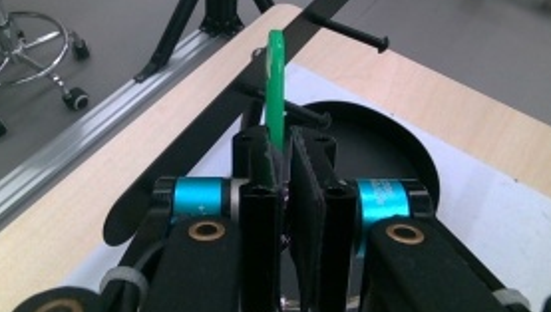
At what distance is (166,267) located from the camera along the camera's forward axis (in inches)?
2.37

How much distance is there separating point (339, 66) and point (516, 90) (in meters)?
1.21

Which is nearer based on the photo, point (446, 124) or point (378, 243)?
point (378, 243)

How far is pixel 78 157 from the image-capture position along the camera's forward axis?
111.4cm

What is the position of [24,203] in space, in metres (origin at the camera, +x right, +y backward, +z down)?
(-0.616, -1.012, 0.118)

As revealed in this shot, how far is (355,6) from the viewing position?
1.67 m

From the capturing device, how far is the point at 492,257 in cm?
37.1

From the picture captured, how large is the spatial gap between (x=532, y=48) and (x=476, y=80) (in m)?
0.33

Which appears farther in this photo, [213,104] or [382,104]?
[382,104]

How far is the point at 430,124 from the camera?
0.48 m

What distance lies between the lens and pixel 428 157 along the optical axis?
388mm

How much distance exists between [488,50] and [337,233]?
1.73 meters

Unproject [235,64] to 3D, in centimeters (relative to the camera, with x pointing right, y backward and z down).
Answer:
(-4.7, -49.6, -10.6)

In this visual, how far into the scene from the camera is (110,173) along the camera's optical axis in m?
0.39

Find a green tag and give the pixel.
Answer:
(275, 88)

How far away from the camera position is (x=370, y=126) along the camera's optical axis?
424mm

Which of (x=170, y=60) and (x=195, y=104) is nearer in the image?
(x=195, y=104)

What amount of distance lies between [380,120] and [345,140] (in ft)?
0.12
